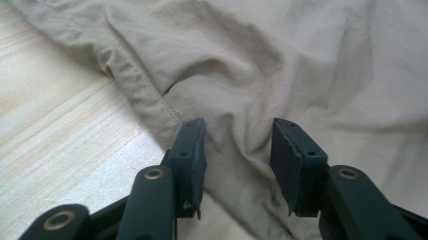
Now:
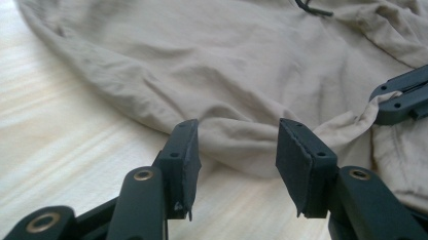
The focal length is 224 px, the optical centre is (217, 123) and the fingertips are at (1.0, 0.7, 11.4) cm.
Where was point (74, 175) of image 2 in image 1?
[47, 148]
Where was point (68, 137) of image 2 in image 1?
[36, 102]
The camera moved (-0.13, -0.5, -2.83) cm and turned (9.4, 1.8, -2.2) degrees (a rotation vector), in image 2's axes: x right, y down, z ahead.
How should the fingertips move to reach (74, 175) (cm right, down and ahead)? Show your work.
Match in image 1: (47, 148)
Lens distortion: small
With the camera's turn undone = (47, 148) rotated by (-9.4, -1.8, 2.2) degrees = (29, 180)
Parallax in x = 29 − 74 = -45 px
Pixels from centre = 29 − 217 = -188 px
Depth = (focal length × move right − pixels from centre × move ahead) / parallax = (224 × (-0.13) − (-188) × (-2.83)) / (-45) = (-29.12 − 532.04) / (-45) = -561.16 / (-45) = 12.5 cm
Right of the camera = (x − centre x) × depth / focal length = (74 − 217) × 12.5 / 224 = -8.0 cm
Down from the camera = (y − centre y) × depth / focal length = (175 − 123) × 12.5 / 224 = 2.9 cm
From the fingertips = (right, down, depth) − fingertips = (-8.0, 2.9, 12.5) − (1.0, 0.7, 11.4) = (-9.0, 2.2, 1.1) cm
Between the fingers? no
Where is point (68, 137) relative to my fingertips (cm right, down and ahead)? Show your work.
Match in image 1: (36, 102)
Lens distortion: small
With the camera's turn undone = (36, 102) rotated by (-9.4, -1.8, 2.2) degrees = (25, 132)
Parallax in x = 25 − 68 = -43 px
Pixels from centre = 25 − 217 = -192 px
Depth = (focal length × move right − pixels from centre × move ahead) / parallax = (224 × (-0.13) − (-192) × (-2.83)) / (-43) = (-29.12 − 543.36) / (-43) = -572.48 / (-43) = 13.3 cm
Right of the camera = (x − centre x) × depth / focal length = (68 − 217) × 13.3 / 224 = -8.8 cm
Down from the camera = (y − centre y) × depth / focal length = (137 − 123) × 13.3 / 224 = 0.8 cm
From the fingertips = (right, down, depth) − fingertips = (-8.8, 0.8, 13.3) − (1.0, 0.7, 11.4) = (-9.8, 0.1, 1.9) cm
Between the fingers? no
